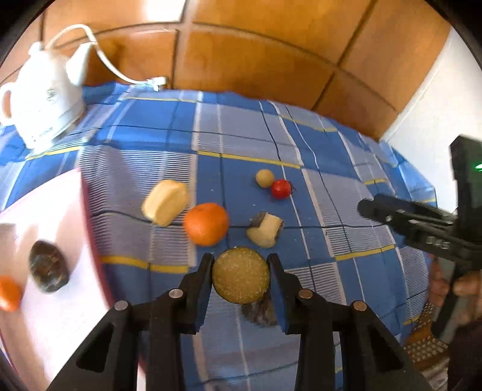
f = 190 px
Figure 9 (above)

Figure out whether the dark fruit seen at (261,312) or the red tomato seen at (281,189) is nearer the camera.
The dark fruit
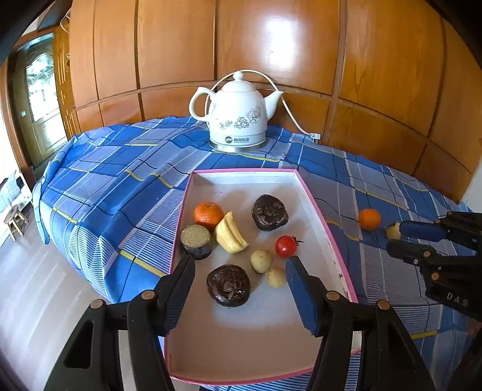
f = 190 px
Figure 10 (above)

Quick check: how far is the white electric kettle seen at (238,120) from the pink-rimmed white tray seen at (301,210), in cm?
24.6 centimetres
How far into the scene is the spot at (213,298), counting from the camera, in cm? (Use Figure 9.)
15.5 centimetres
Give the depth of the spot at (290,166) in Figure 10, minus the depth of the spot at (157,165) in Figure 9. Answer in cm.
15.5 centimetres
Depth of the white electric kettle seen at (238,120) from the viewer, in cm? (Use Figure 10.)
38.1 centimetres
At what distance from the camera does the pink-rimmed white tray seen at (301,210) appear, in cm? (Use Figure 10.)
28.1 centimetres
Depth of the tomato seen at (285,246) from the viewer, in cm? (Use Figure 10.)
20.8 centimetres
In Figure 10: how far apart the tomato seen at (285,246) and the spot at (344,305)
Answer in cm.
14.4 centimetres
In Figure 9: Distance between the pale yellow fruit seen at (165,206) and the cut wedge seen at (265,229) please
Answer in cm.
9.9 centimetres
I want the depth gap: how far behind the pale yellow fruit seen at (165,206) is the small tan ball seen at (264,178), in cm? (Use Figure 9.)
6.6 centimetres
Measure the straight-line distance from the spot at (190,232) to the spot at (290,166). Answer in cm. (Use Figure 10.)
25.5 centimetres
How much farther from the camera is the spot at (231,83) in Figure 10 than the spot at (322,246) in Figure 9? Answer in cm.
14.3 centimetres
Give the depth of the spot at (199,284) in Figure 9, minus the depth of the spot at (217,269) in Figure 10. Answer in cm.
-10.0 centimetres
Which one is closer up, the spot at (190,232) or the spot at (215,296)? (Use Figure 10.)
The spot at (215,296)
